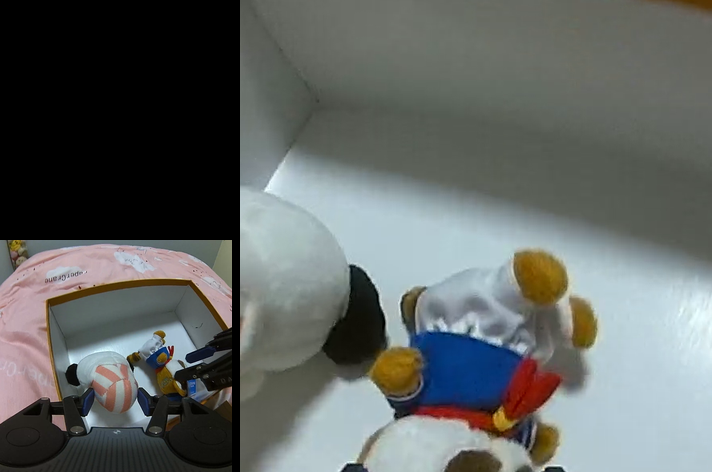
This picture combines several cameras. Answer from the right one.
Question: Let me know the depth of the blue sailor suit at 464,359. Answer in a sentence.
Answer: The blue sailor suit at 464,359 has a depth from the camera of 173 mm.

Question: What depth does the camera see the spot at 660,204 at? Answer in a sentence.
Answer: The scene depth at the spot at 660,204 is 247 mm.

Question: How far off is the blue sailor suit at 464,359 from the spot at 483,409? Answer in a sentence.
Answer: The blue sailor suit at 464,359 lies at a distance from the spot at 483,409 of about 16 mm.

